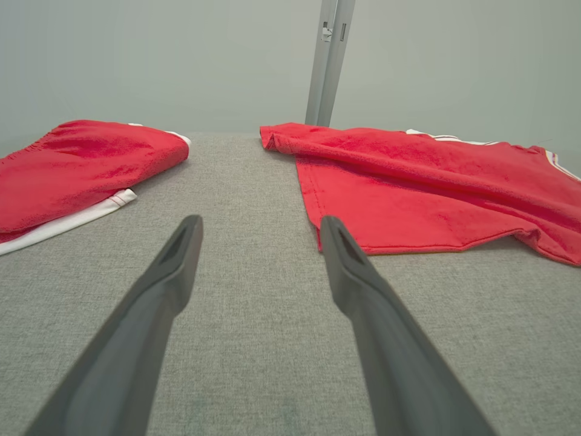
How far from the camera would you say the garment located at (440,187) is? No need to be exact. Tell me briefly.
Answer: Looks like 31 cm.
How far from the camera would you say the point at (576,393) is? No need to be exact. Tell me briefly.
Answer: Looks like 19 cm.
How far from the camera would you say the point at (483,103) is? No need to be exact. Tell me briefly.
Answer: Looks like 80 cm.
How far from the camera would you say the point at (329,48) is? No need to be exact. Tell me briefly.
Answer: Looks like 61 cm.
